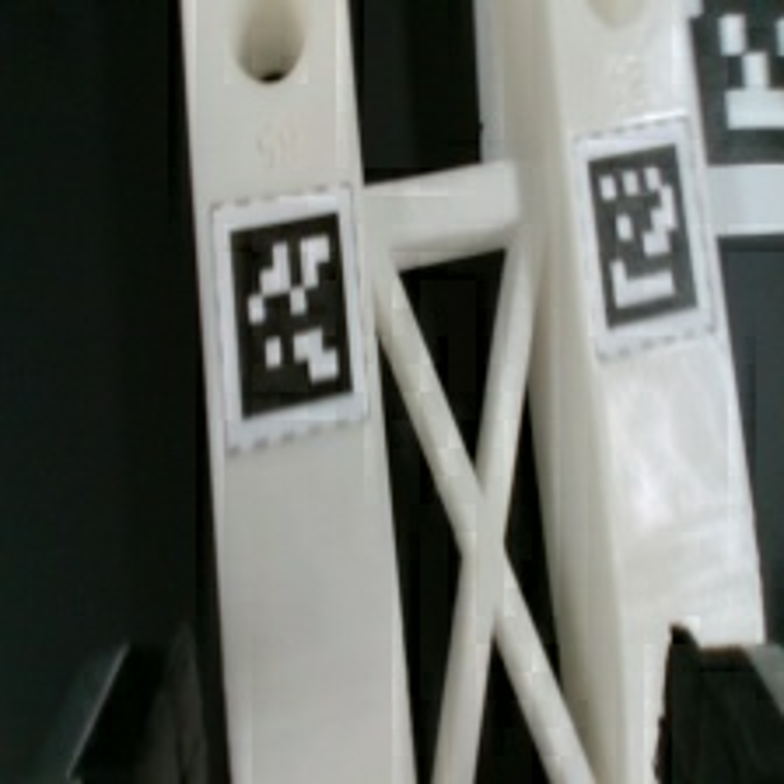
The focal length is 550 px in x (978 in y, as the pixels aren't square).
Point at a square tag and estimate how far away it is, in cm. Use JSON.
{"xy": [292, 351], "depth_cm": 9.4}
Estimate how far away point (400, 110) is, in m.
0.138
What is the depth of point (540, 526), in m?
0.127
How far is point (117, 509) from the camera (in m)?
0.120
